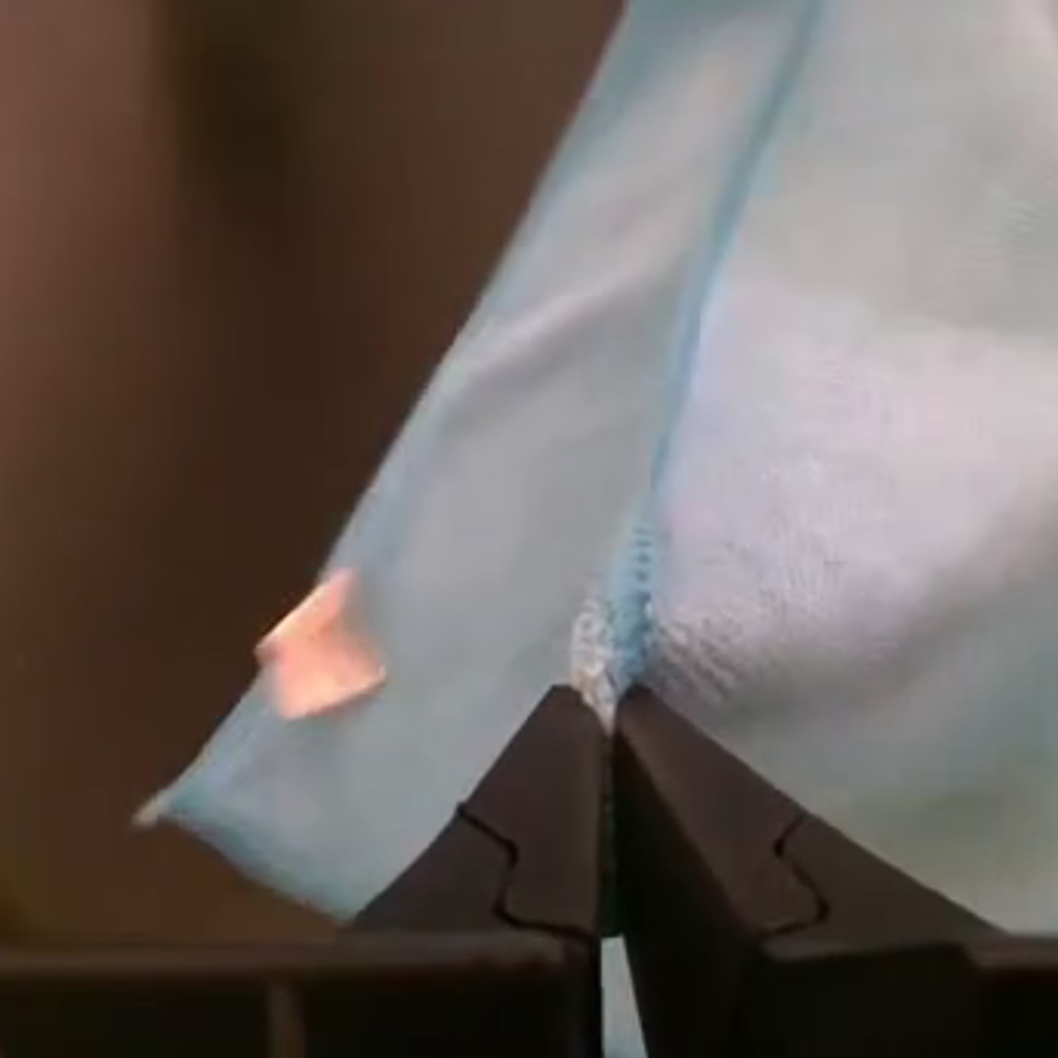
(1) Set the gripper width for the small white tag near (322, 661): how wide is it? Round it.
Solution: 0.02 metres
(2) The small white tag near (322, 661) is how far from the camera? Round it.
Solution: 0.21 metres
